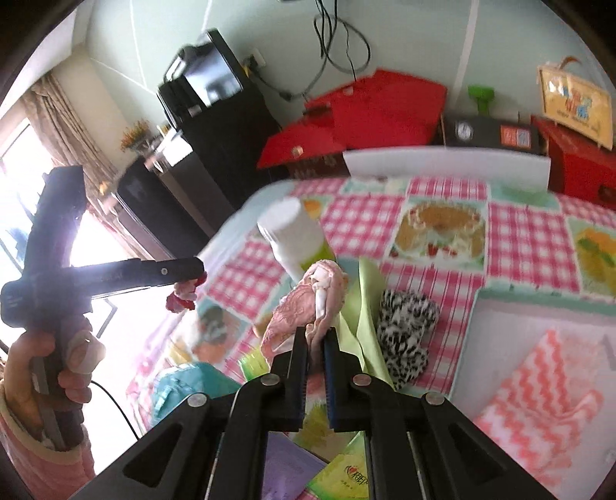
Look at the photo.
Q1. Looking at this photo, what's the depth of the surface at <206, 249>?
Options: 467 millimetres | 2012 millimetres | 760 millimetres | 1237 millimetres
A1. 467 millimetres

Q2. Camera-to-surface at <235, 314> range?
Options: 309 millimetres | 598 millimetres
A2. 309 millimetres

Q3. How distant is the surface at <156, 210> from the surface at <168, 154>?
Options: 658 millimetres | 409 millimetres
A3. 409 millimetres

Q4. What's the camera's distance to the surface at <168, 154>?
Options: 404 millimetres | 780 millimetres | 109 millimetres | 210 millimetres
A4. 780 millimetres

